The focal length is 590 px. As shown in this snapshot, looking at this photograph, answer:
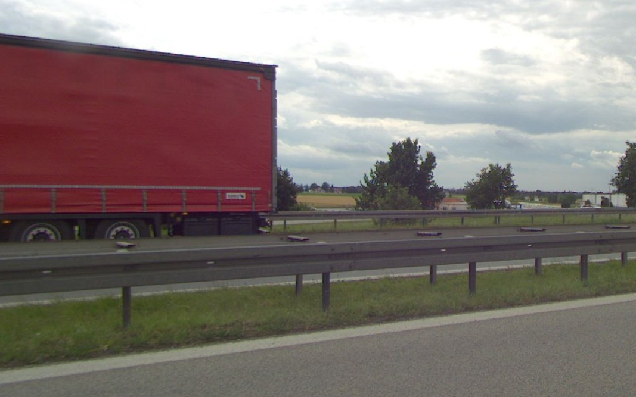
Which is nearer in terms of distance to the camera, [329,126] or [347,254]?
[347,254]

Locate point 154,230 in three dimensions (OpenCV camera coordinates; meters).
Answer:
(-1.91, 0.36, 7.44)

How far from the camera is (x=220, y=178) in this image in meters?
12.7

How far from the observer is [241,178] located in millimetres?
13057

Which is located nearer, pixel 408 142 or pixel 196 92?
pixel 196 92

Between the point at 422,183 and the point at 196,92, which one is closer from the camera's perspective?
the point at 196,92

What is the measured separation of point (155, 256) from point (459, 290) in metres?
3.38

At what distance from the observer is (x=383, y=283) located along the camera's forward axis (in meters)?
7.70

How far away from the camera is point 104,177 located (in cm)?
1190

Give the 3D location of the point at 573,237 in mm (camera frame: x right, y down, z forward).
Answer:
(3488, 517, 7613)

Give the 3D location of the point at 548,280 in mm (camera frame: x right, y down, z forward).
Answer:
(2970, 1024, 7263)

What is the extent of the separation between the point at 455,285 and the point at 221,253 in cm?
300

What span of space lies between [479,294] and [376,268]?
94.6 inches

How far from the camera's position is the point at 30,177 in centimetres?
1147

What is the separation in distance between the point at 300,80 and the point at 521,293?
7921 millimetres

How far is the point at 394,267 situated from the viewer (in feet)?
30.3

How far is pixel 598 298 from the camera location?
6378mm

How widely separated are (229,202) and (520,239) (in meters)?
7.01

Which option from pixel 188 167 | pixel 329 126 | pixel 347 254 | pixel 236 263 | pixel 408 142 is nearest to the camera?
pixel 236 263

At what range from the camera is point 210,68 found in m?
12.5

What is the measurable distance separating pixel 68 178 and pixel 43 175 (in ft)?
1.40

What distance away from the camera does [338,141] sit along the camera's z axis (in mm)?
13511

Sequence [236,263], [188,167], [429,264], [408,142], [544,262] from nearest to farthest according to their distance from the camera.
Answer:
1. [236,263]
2. [429,264]
3. [544,262]
4. [188,167]
5. [408,142]
